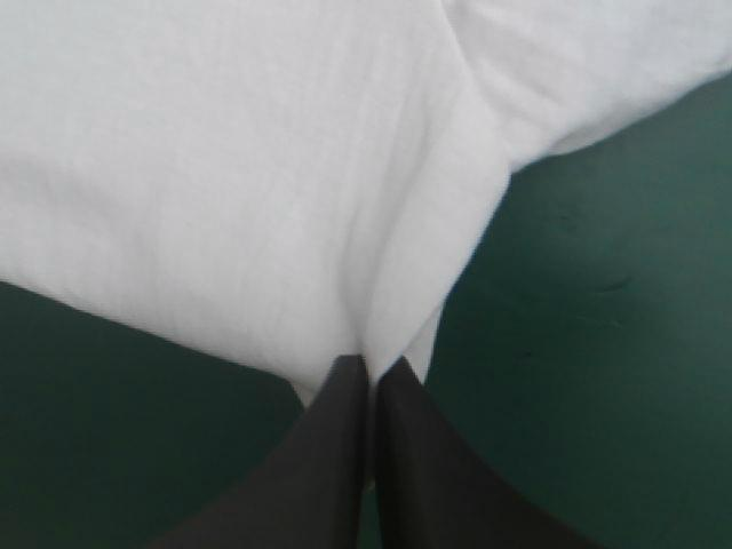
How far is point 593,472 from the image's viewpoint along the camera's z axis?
16.1cm

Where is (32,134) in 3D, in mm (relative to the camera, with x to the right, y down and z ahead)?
(-100, -34, 171)

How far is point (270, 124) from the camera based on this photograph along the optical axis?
0.526 feet

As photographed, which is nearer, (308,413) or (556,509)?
(308,413)

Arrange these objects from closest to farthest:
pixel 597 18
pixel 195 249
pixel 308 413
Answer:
pixel 308 413
pixel 597 18
pixel 195 249

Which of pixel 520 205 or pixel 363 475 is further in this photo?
pixel 520 205

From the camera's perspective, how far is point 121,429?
0.632 feet

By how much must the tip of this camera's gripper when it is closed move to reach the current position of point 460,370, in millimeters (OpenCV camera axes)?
(27, 3, 43)

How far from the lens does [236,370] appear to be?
18.1 cm

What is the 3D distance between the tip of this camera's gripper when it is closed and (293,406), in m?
0.063

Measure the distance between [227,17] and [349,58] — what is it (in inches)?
1.46

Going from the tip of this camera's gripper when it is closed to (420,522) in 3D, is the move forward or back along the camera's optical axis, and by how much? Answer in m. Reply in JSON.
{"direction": "back", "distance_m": 0.058}

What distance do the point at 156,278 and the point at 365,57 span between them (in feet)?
0.285

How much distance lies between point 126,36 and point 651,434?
0.609ft

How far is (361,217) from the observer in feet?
0.496

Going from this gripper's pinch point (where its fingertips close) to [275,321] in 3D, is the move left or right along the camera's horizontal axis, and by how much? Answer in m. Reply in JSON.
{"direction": "left", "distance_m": 0.026}

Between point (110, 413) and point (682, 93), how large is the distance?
19.5 cm

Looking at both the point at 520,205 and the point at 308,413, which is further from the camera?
the point at 520,205

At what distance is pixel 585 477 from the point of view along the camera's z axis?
6.38 inches

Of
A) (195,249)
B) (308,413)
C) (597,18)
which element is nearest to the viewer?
(308,413)

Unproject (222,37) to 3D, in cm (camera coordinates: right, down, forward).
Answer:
(-4.0, -5.9, 16.0)

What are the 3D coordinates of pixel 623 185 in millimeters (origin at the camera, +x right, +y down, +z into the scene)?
(67, -16, 148)

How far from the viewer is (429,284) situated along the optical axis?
0.443 feet

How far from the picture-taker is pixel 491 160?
13.9 centimetres

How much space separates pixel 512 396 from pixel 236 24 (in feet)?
0.430

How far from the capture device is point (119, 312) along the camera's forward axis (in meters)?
0.172

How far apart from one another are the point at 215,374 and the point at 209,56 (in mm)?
98
